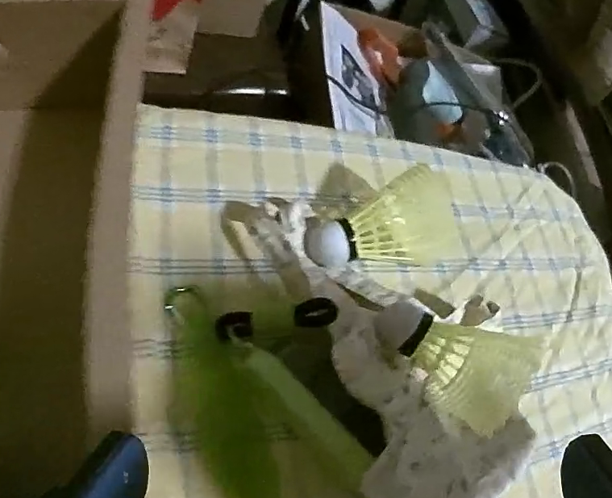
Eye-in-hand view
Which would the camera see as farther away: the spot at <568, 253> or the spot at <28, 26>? the spot at <568, 253>
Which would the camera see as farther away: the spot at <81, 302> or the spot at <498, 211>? the spot at <498, 211>
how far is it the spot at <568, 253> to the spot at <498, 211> 76 mm
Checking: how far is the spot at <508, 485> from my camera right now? 246 mm
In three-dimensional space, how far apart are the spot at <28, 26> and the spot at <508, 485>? 375 mm
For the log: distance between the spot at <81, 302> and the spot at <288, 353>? 110 mm
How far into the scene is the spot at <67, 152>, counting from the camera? 273 mm
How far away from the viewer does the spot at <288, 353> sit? 250 mm
